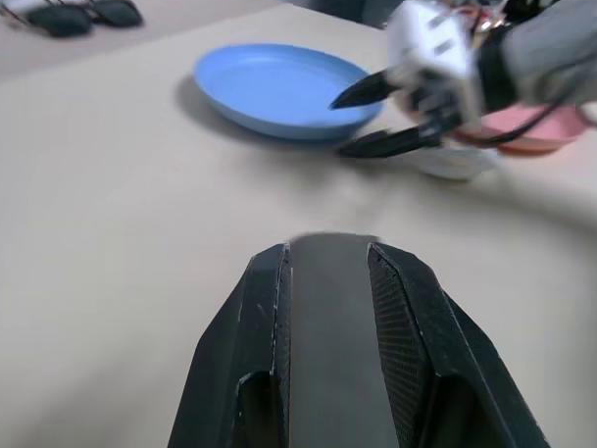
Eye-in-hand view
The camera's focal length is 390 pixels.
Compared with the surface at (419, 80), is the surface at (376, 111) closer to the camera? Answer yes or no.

no

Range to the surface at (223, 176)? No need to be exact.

29 cm

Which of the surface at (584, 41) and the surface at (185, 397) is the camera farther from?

the surface at (584, 41)

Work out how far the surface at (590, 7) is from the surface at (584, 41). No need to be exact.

2 cm

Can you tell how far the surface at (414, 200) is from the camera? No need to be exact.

30 cm

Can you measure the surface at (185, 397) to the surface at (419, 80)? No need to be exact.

25 cm

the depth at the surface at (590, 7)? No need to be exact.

23 cm

